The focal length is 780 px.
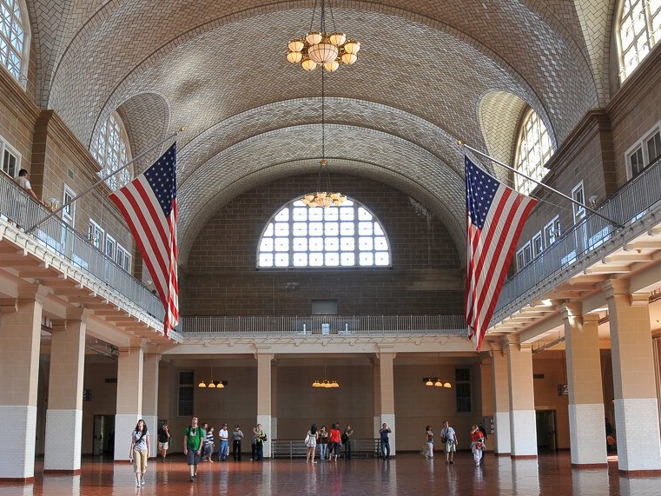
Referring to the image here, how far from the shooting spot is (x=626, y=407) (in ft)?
61.5

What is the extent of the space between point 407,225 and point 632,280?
22582 millimetres

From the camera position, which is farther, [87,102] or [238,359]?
[238,359]

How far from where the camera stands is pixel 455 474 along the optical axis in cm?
2003

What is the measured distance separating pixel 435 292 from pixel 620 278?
21.5 m

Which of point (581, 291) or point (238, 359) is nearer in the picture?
point (581, 291)

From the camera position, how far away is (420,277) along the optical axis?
40638 millimetres

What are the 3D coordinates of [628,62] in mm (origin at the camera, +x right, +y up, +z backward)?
(7425, 4609, -19667)

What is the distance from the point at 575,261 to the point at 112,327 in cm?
1547

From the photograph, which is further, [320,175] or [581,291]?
[320,175]

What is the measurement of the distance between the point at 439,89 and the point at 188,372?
20106mm

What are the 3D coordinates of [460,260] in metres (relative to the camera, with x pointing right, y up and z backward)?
(6.71, -0.63, -40.45)

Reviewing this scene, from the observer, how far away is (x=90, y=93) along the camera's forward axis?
74.8ft

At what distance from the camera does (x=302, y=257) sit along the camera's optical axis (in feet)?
134

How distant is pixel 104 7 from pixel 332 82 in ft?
39.5

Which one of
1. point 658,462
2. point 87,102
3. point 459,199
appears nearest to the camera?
point 658,462

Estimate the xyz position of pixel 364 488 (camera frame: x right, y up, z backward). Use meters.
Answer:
(0.69, -4.88, -15.85)

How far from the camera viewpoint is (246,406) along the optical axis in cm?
4034

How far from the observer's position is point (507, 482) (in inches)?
665

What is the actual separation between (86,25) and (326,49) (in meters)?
6.70

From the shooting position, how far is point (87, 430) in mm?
39455

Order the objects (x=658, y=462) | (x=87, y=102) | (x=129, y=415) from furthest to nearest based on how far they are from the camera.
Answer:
(x=129, y=415), (x=87, y=102), (x=658, y=462)

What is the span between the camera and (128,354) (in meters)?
30.0
